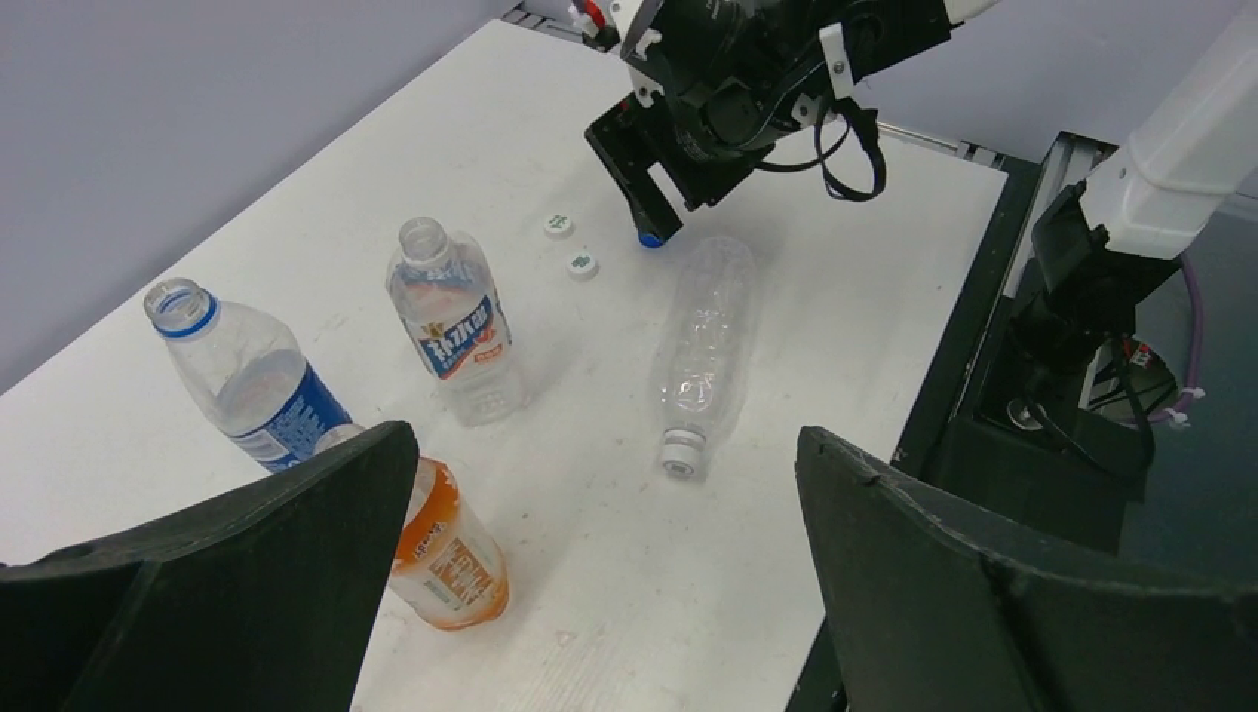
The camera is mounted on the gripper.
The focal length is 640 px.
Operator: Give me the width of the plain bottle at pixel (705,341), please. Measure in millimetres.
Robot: 77 millimetres
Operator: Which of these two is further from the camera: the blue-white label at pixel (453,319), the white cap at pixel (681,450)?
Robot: the white cap
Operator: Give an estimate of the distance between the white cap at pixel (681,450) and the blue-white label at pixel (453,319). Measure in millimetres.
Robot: 193 millimetres
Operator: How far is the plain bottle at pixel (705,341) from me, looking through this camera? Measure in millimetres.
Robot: 570 millimetres
